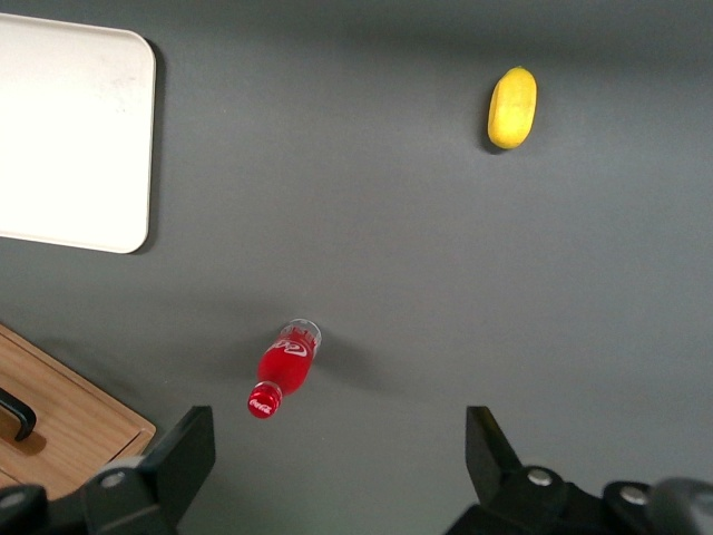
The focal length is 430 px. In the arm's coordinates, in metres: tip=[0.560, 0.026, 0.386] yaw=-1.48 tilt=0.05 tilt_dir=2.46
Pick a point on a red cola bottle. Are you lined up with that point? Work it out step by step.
Red cola bottle: at (284, 369)
Where the gripper would land: (365, 259)
Error right in the picture ≈ -0.080 m
Error up in the picture ≈ -0.092 m
Picture right, in the arm's axes = (cos(yaw), sin(yaw)) = (cos(-1.48), sin(-1.48)) = (0.091, -0.996)
Picture up, in the arm's axes = (-sin(yaw), cos(yaw)) = (0.996, 0.091)
Move = error right * picture right + error up * picture up = -0.080 * (0.091, -0.996) + (-0.092) * (0.996, 0.091) = (-0.099, 0.071) m
Goal = tip + move = (0.560, 0.026) + (-0.099, 0.071) = (0.461, 0.097) m
Distance to move = sqrt((-0.099)^2 + 0.071^2) = 0.122 m
Lined up (within 0.02 m)? 0.122 >= 0.02, so no
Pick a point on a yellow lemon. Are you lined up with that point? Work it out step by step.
Yellow lemon: at (511, 106)
Where the gripper would land: (365, 259)
Error right in the picture ≈ 0.167 m
Error up in the picture ≈ 0.175 m
Picture right, in the arm's axes = (cos(yaw), sin(yaw)) = (cos(-1.48), sin(-1.48)) = (0.091, -0.996)
Picture up, in the arm's axes = (-sin(yaw), cos(yaw)) = (0.996, 0.091)
Move = error right * picture right + error up * picture up = 0.167 * (0.091, -0.996) + 0.175 * (0.996, 0.091) = (0.189, -0.150) m
Goal = tip + move = (0.560, 0.026) + (0.189, -0.150) = (0.749, -0.124) m
Distance to move = sqrt(0.189^2 + (-0.150)^2) = 0.241 m
Lined up (within 0.02 m)? 0.241 >= 0.02, so no
